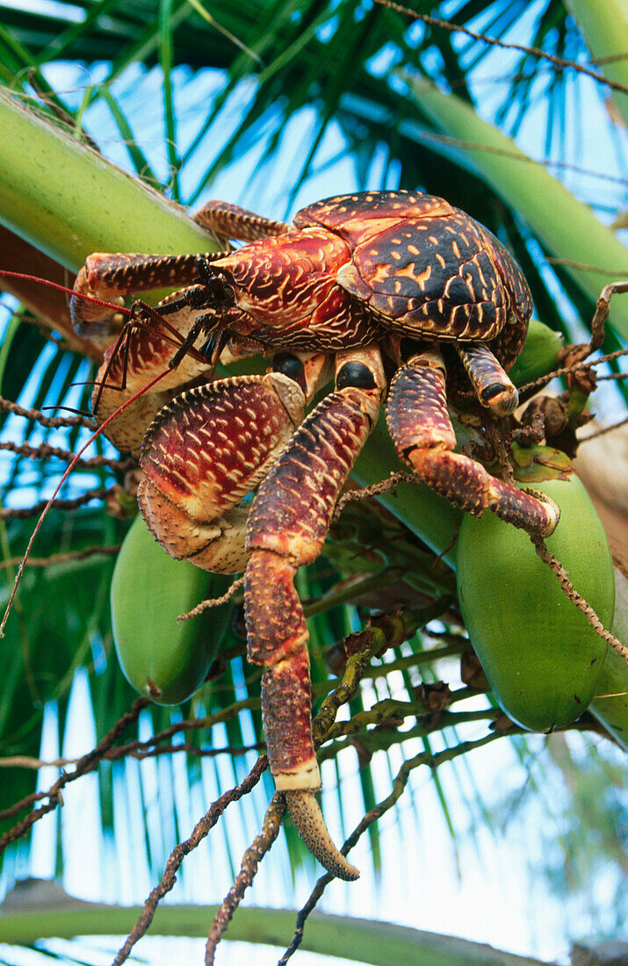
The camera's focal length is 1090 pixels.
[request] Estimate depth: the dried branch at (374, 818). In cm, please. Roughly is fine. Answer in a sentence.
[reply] The dried branch at (374, 818) sits about 77 centimeters away.
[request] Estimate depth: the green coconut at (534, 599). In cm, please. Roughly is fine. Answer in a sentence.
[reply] The green coconut at (534, 599) sits about 75 centimeters away.
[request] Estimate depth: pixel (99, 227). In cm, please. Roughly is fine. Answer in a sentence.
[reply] Pixel (99, 227) sits about 85 centimeters away.
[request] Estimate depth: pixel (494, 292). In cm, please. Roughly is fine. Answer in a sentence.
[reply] Pixel (494, 292) sits about 73 centimeters away.
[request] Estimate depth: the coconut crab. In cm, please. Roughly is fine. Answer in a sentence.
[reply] The coconut crab sits about 72 centimeters away.
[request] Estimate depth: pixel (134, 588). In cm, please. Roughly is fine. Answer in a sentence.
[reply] Pixel (134, 588) sits about 96 centimeters away.
